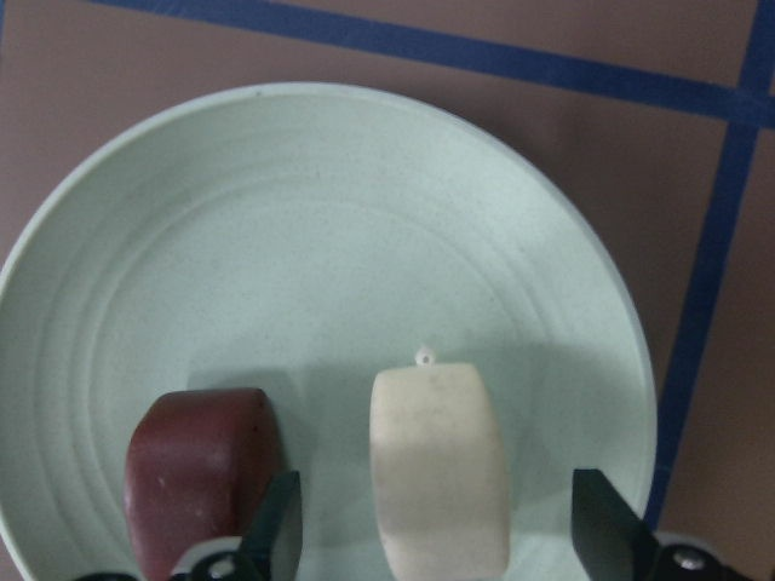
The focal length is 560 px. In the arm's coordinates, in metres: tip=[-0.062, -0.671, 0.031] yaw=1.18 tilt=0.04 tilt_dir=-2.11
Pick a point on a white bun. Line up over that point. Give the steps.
White bun: at (436, 465)
Going straight down, the gripper lands at: (434, 493)
Gap right in the picture ≈ 0.000 m
Gap up in the picture ≈ 0.012 m
Picture right, in the arm's axes = (cos(yaw), sin(yaw)) = (cos(1.18), sin(1.18)) = (0.381, 0.925)
Picture up, in the arm's axes = (-sin(yaw), cos(yaw)) = (-0.925, 0.381)
Move = gap right · picture right + gap up · picture up = 0.000 · (0.381, 0.925) + 0.012 · (-0.925, 0.381) = (-0.011, 0.005) m
Target = tip + move = (-0.062, -0.671) + (-0.011, 0.005) = (-0.073, -0.666) m
Distance to move = √((-0.011)² + 0.005²) = 0.012 m
Lined up already (within 0.02 m)? 0.012 < 0.02, so yes
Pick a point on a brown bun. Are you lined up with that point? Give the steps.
Brown bun: at (200, 465)
Going straight down, the gripper lands at: (434, 493)
Gap right in the picture ≈ -0.063 m
Gap up in the picture ≈ 0.013 m
Picture right, in the arm's axes = (cos(yaw), sin(yaw)) = (cos(1.18), sin(1.18)) = (0.381, 0.925)
Picture up, in the arm's axes = (-sin(yaw), cos(yaw)) = (-0.925, 0.381)
Move = gap right · picture right + gap up · picture up = -0.063 · (0.381, 0.925) + 0.013 · (-0.925, 0.381) = (-0.036, -0.053) m
Target = tip + move = (-0.062, -0.671) + (-0.036, -0.053) = (-0.098, -0.724) m
Distance to move = √((-0.036)² + (-0.053)²) = 0.064 m
Lined up (within 0.02 m)? 0.064 ≥ 0.02, so no
